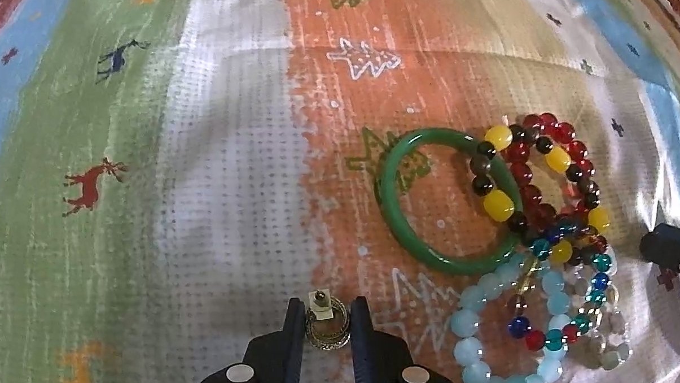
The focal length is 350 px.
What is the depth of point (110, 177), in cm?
13.7
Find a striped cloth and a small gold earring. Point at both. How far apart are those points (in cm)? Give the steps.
Striped cloth: pixel (95, 248), depth ≈ 12.5 cm
Small gold earring: pixel (328, 331), depth ≈ 12.4 cm
Difference in the image plane ≈ 10.4 cm
Depth difference = 12.5 − 12.4 = 0.1 cm
Distance = √(difference in the image plane² + depth difference²) = √(10.4² + 0.1²) = 10.4 cm
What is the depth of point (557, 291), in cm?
13.7
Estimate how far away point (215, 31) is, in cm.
17.6
